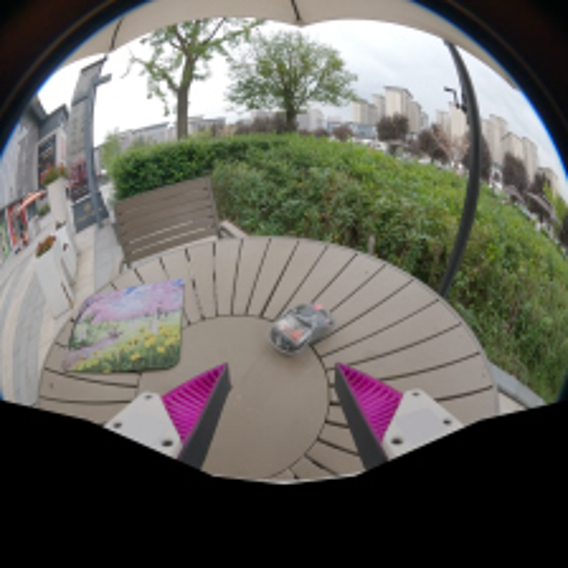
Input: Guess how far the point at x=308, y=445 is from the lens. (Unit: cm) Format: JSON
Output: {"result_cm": 18.8}
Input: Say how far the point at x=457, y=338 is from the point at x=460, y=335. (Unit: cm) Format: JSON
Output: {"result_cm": 1.1}
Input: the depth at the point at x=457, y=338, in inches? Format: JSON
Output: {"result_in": 11.3}
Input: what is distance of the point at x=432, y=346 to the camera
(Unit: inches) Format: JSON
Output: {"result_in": 11.2}
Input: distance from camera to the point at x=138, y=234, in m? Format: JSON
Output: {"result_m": 0.835}
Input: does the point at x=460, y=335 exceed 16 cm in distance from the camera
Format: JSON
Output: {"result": true}
